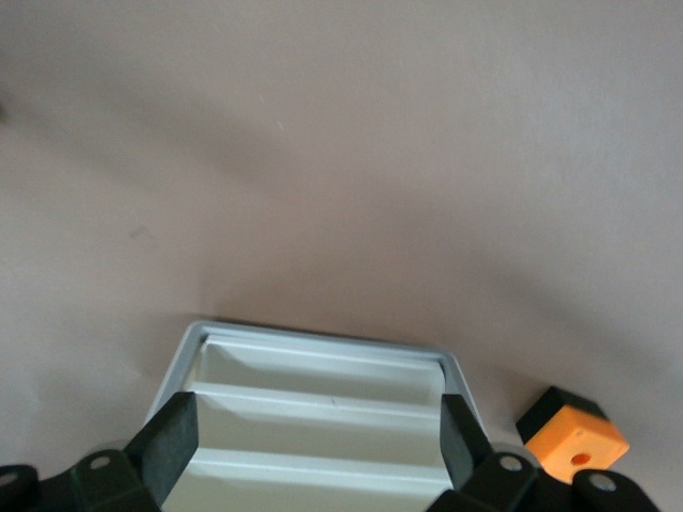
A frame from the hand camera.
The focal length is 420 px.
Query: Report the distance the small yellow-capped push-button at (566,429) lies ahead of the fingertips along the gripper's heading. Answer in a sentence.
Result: Measured along the approach axis, the fingertips are short of the small yellow-capped push-button at (566,429) by 27.1 cm.
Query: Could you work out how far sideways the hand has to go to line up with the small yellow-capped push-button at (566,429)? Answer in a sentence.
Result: In the left-right direction, the small yellow-capped push-button at (566,429) is displaced from the claw by 25.1 cm to the right.
